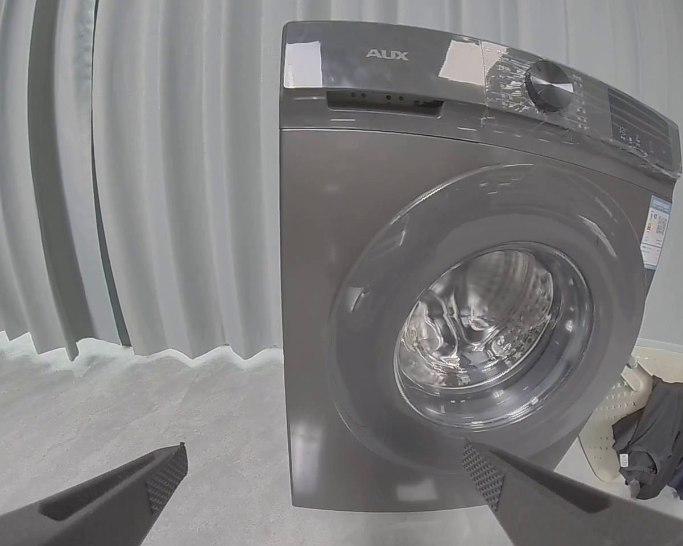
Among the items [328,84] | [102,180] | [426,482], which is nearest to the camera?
[328,84]

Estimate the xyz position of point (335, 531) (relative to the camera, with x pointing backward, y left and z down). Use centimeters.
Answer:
(-49.1, 0.2, 54.6)

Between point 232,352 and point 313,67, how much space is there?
106.8 centimetres

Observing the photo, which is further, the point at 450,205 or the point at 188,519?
the point at 188,519

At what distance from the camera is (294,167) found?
12.39 inches

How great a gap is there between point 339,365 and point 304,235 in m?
0.17

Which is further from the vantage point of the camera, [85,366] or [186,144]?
[85,366]

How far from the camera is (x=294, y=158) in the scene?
1.023 feet

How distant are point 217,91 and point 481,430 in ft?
3.38

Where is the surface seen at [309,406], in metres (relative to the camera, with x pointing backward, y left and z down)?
(-0.422, 0.048, 0.204)

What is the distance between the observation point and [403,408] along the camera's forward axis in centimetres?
40.0

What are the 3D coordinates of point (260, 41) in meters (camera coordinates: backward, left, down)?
(-0.741, 0.228, -0.701)

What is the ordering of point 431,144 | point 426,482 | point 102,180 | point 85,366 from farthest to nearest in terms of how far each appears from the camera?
point 85,366
point 102,180
point 426,482
point 431,144

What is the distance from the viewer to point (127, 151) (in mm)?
782

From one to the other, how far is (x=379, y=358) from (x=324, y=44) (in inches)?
14.53

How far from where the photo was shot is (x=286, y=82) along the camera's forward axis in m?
0.28

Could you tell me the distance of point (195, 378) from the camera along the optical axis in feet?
3.07

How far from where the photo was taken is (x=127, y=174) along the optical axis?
80.2 centimetres

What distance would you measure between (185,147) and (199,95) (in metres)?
0.17

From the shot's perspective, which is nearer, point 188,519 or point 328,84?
point 328,84

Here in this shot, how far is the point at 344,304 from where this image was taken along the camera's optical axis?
0.34 metres

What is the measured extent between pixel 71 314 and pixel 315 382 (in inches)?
42.86

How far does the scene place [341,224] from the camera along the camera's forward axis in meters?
0.34
